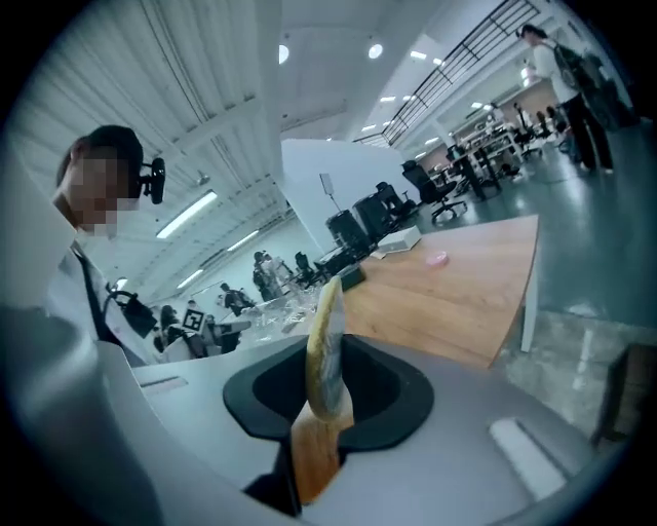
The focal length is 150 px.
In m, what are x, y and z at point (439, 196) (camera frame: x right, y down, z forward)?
(1.788, -1.046, 2.120)

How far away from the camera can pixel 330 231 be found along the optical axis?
3216 millimetres

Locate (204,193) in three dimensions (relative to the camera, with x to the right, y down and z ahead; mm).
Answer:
(-1846, -987, 1806)

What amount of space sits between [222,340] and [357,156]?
4707 mm

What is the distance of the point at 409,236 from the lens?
2.629 ft

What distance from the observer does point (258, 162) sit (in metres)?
2.42

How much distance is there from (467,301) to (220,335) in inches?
25.25

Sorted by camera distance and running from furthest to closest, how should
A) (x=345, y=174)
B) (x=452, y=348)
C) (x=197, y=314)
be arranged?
(x=345, y=174)
(x=197, y=314)
(x=452, y=348)

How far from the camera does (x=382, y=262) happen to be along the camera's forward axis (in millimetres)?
894

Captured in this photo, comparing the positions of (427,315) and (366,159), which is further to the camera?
(366,159)

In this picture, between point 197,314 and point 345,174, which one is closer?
point 197,314

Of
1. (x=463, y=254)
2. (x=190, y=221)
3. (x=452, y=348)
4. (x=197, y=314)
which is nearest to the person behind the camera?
(x=452, y=348)

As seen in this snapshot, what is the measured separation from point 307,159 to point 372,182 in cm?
174.2

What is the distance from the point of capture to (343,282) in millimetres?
839

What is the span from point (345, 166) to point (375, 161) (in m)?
1.07

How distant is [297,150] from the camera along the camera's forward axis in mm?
3198

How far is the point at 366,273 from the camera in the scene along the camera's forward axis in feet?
2.90

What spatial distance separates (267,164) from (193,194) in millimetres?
1451

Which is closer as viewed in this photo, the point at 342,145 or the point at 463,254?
the point at 463,254

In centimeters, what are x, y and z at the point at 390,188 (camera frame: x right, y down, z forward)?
(137.2, -164.7, 321.8)

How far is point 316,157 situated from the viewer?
3.34 meters

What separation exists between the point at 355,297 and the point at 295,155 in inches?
145.28

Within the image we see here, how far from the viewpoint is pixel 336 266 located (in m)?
1.51
